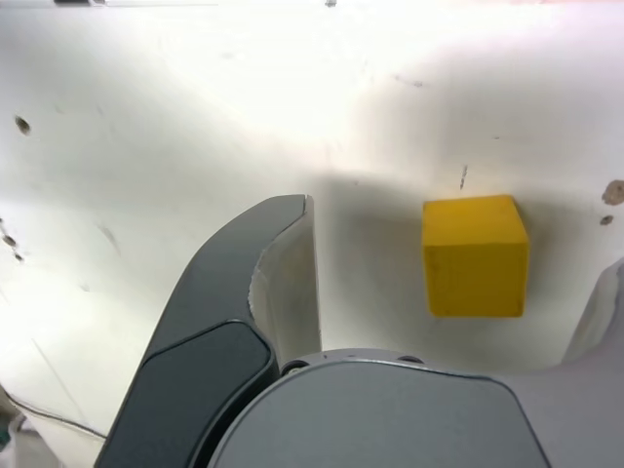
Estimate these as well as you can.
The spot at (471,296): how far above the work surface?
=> About 4.1 cm
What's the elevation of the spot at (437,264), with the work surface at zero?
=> About 4.1 cm
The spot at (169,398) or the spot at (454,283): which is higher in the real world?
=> The spot at (169,398)
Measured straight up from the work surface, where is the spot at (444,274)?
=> About 4.1 cm
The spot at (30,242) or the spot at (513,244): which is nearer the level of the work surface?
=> The spot at (30,242)
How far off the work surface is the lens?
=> About 17.5 cm
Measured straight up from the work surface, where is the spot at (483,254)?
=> About 4.0 cm
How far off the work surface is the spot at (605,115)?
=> About 0.0 cm
